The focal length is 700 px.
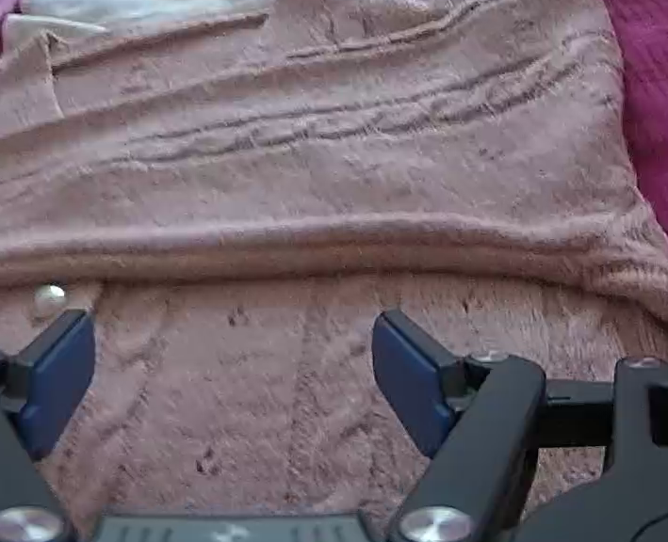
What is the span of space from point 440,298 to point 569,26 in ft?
0.475

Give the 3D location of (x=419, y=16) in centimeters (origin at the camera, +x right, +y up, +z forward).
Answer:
(4.3, 11.9, 31.6)

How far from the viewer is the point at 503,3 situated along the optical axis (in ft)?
0.938

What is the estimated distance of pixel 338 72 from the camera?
0.299 metres

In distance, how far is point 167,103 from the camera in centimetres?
30.6

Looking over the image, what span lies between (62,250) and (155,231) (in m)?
0.035

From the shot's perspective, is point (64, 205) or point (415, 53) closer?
point (64, 205)

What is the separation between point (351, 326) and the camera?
7.95 inches

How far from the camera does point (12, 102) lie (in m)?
0.352

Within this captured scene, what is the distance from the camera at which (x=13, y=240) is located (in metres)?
0.252

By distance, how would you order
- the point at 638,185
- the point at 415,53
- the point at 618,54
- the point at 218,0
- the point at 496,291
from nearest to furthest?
the point at 496,291 < the point at 638,185 < the point at 618,54 < the point at 415,53 < the point at 218,0

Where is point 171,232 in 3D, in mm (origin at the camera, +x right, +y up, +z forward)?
(-54, 13, 232)

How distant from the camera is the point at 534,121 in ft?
0.800

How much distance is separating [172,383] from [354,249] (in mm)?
68

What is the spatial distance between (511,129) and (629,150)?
45mm

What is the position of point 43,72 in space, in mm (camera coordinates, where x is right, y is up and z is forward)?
(-167, 112, 368)

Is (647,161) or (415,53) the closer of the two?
(647,161)

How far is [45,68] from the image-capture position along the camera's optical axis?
0.367 meters

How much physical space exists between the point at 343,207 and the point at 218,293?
52 mm

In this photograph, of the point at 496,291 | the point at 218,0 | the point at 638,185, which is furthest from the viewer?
the point at 218,0

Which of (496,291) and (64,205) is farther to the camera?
(64,205)

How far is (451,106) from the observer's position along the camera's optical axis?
0.265 metres

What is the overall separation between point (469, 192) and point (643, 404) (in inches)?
6.13
